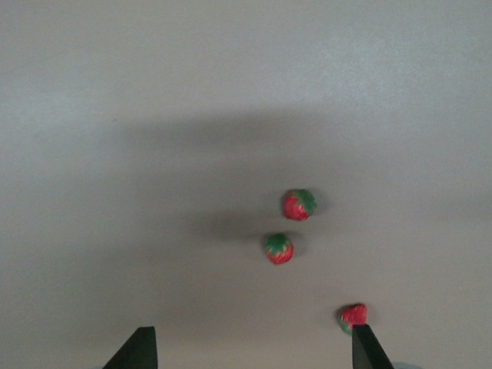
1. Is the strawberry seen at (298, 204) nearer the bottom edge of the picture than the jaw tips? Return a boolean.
False
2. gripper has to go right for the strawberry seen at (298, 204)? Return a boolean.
True
